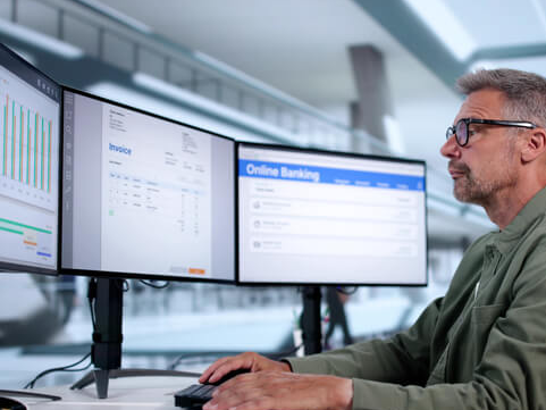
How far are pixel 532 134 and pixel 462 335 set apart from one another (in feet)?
1.45

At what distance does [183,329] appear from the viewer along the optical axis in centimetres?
842

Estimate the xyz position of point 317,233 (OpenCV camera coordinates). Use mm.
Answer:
(127, 81, 2093)

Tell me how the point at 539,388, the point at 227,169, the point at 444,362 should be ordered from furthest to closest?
the point at 227,169 → the point at 444,362 → the point at 539,388

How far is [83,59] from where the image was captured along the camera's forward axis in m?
6.18

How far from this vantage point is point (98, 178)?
1548mm

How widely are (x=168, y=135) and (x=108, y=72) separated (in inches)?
196

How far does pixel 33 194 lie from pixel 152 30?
258 inches

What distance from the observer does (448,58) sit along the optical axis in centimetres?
758

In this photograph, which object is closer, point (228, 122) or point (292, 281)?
point (292, 281)

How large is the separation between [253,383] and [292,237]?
91 centimetres

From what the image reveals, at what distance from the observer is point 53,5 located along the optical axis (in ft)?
22.0

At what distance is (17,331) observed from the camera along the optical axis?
7183 mm

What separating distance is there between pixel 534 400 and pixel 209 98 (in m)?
6.96

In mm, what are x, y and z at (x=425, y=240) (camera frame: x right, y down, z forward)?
(469, 109, 2249)

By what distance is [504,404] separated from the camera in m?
1.08

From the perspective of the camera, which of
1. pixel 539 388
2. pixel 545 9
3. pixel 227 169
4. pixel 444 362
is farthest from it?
pixel 545 9

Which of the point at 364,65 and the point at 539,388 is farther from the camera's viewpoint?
the point at 364,65

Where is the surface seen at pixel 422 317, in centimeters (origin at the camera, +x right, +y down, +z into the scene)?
(35, 26, 168)

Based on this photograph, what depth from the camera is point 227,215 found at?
6.26 ft

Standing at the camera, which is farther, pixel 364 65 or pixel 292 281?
pixel 364 65

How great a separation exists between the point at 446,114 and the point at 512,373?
9.99m

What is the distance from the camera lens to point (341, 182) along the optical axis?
7.01ft
